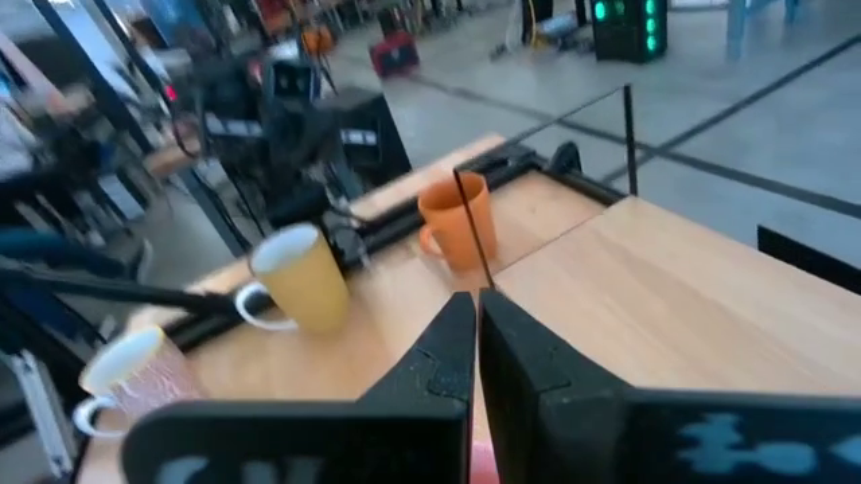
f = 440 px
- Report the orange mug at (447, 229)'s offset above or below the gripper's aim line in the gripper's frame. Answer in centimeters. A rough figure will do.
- down: 11 centimeters
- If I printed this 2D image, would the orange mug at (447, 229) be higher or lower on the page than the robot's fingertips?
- higher
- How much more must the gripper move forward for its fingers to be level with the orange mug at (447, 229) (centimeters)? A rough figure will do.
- 41 centimeters
